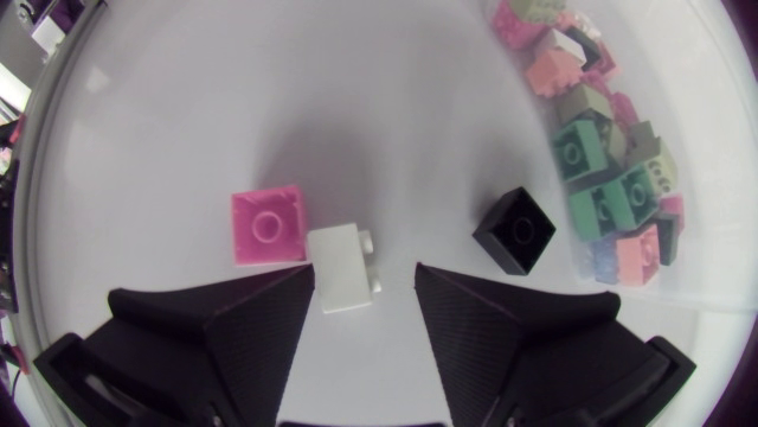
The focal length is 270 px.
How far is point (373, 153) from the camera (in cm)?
13.9
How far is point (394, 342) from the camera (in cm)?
12.1
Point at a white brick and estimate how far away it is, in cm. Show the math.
Position in the image: (344, 268)
Opposite edges: (335, 225), (352, 308)
Span in pixels = sqrt((352 - 335)**2 + (308 - 225)**2) = 85 px
Real span ~ 3.2 cm
Distance from the camera = focal length * real span / span in pixels = 270 * 3.2 / 85 = 10.2 cm
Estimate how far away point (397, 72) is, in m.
0.151
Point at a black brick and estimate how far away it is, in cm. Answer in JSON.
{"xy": [514, 231], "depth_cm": 11.5}
